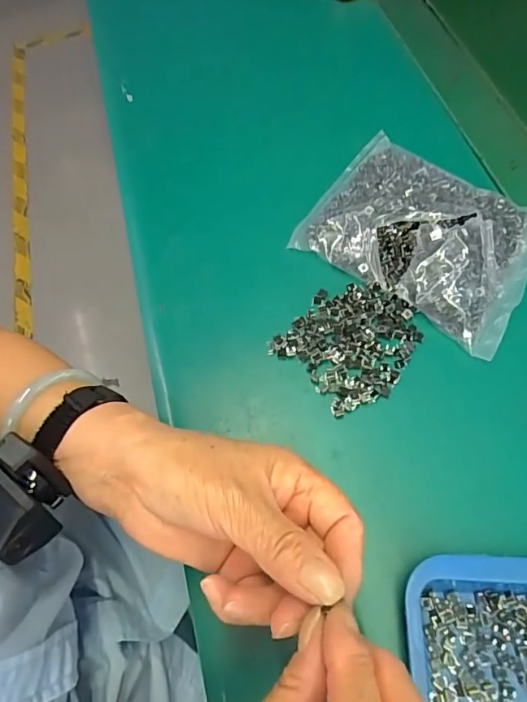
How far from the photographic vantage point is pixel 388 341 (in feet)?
1.113

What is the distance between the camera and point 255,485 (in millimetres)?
218

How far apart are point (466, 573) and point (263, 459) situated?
12.8 cm

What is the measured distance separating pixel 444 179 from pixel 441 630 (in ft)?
1.001

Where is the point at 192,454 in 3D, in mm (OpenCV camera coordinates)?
(-33, 48, 226)

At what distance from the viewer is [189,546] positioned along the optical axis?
0.242 meters

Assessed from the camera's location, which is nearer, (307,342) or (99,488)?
(99,488)

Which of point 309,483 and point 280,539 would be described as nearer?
point 280,539

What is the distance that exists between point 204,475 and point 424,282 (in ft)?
0.701

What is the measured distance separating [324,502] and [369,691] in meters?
0.077

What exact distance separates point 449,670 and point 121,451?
0.202 m

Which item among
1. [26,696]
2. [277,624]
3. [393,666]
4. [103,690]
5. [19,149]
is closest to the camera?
[393,666]

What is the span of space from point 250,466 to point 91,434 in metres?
0.088

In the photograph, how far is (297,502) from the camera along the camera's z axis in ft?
0.746

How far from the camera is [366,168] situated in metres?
0.393

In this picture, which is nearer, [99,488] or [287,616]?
[287,616]

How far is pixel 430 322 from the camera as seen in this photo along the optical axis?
1.123ft

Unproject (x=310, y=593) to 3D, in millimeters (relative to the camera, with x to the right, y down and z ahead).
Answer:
(19, 96, 195)

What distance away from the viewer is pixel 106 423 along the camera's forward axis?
251 millimetres

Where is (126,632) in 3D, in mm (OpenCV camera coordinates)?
(-96, 197, 345)

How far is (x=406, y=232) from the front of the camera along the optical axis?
14.38 inches

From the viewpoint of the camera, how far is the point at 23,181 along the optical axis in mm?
1500

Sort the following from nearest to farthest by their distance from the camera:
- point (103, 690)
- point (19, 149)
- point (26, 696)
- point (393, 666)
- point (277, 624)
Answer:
1. point (393, 666)
2. point (277, 624)
3. point (26, 696)
4. point (103, 690)
5. point (19, 149)
